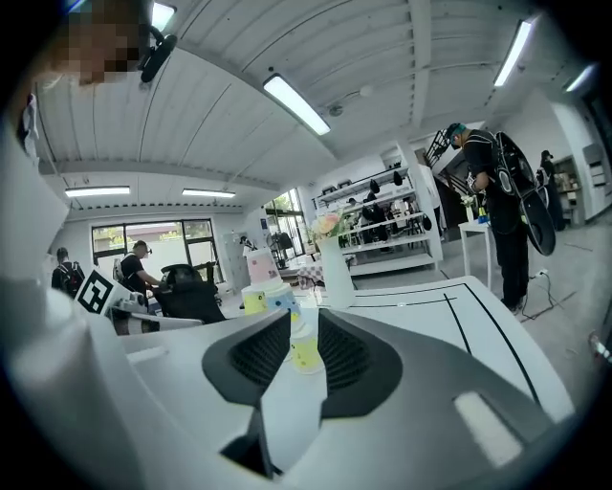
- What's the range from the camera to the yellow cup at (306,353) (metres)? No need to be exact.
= 0.2
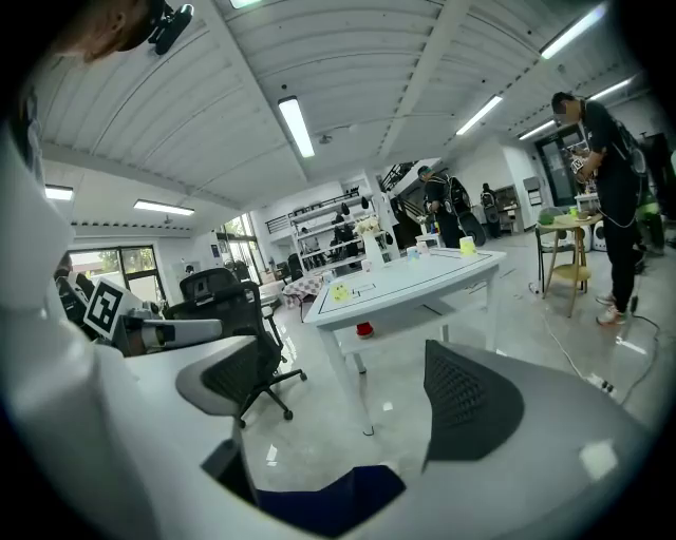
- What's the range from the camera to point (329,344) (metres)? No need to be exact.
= 0.5
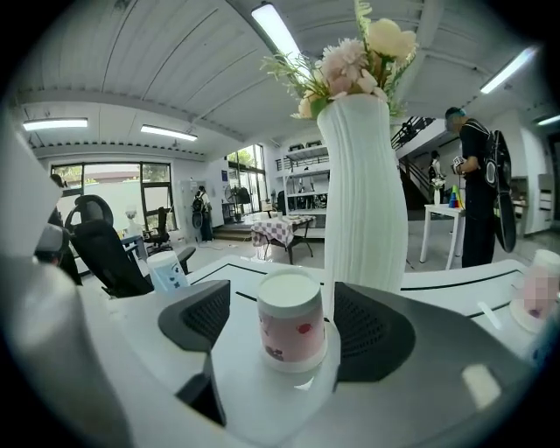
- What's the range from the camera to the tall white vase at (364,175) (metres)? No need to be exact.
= 0.1
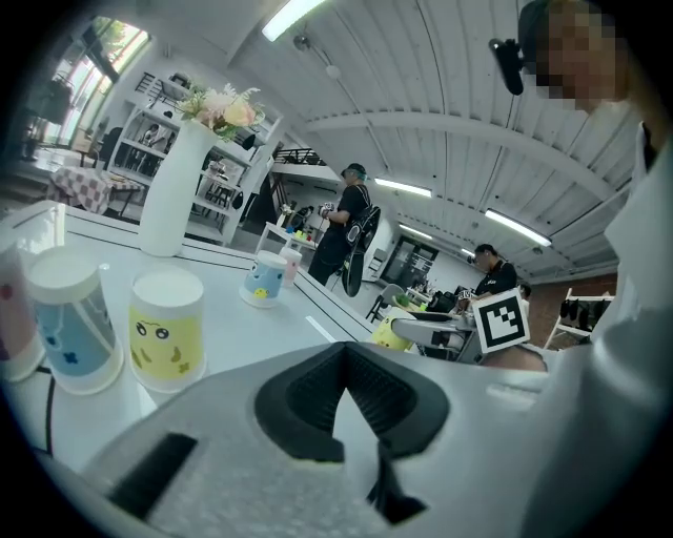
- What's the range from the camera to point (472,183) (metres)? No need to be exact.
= 2.1
